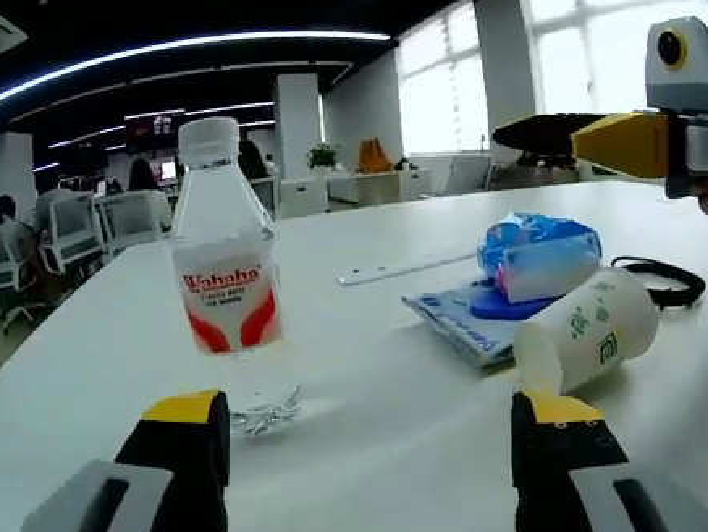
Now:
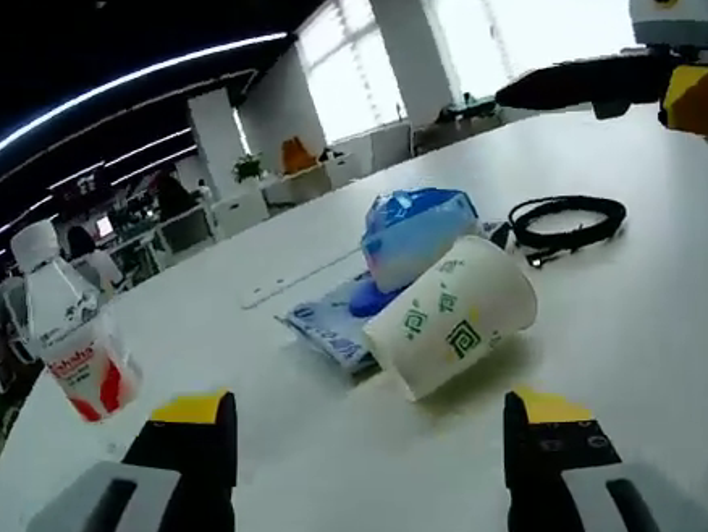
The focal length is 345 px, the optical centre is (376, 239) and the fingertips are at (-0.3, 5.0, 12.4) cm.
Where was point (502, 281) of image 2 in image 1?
[641, 310]
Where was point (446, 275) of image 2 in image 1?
[602, 293]
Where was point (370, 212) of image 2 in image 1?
[499, 227]
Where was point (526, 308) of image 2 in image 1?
[648, 337]
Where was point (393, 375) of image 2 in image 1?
[533, 372]
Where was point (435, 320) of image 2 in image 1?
[593, 327]
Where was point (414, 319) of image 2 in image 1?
[578, 322]
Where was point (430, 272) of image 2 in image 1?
[584, 288]
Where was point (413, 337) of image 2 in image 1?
[576, 336]
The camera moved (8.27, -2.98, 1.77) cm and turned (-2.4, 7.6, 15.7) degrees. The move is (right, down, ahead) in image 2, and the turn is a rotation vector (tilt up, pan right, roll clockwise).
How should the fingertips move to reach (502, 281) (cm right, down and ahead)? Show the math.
Same point in image 1: (641, 310)
Lens distortion: too large to triangulate
Depth by eye ≈ 17.3 cm
Right of the camera ≈ 6.7 cm
Down from the camera ≈ 2.2 cm
From the fingertips = (right, down, depth) - fingertips = (6.7, 2.2, 17.3) - (-0.3, 5.0, 12.4) = (7.0, -2.8, 4.9) cm
Between the fingers? no
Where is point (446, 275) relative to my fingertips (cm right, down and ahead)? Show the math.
Same point in image 1: (602, 293)
Lens distortion: too large to triangulate
Depth by eye ≈ 18.4 cm
Right of the camera = (x - centre x) * depth / focal length = (446 - 376) * 18.4 / 345 = 3.7 cm
Down from the camera = (y - centre y) * depth / focal length = (275 - 239) * 18.4 / 345 = 1.9 cm
From the fingertips = (right, down, depth) - fingertips = (3.7, 1.9, 18.4) - (-0.3, 5.0, 12.4) = (4.0, -3.1, 6.0) cm
Between the fingers? no
